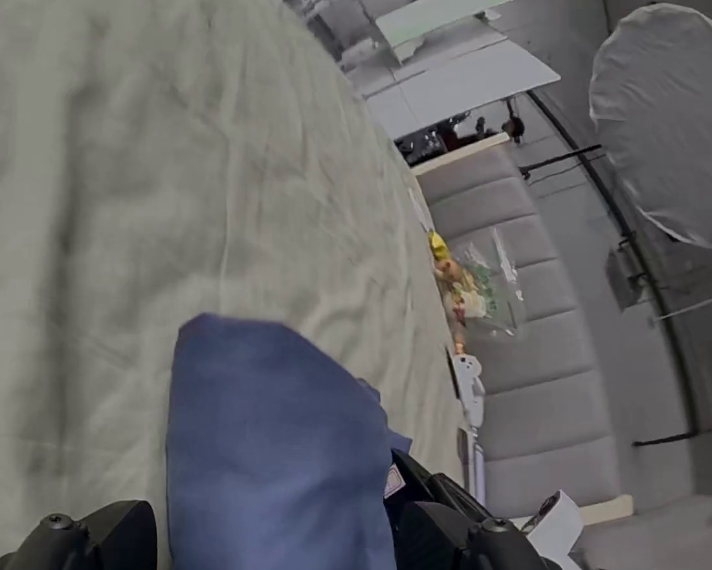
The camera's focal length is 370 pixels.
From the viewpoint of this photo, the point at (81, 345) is 9 cm away.
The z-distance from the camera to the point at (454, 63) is 302 cm.
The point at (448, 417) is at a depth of 60 cm.
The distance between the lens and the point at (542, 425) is 79 cm.
